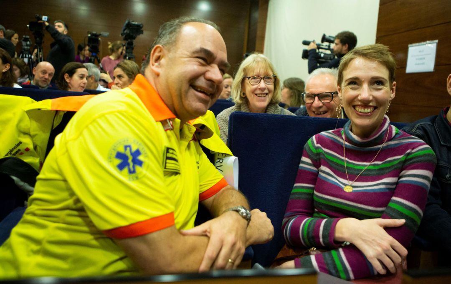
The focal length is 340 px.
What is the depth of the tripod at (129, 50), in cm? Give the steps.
Endpoints: (129, 40), (129, 60)
True size ≈ 33.5 cm
Size in the image = 60 − 40 = 20 px
Distance = focal length × true size ÷ size in the image = 340 × 33.5 ÷ 20 = 569.5 cm
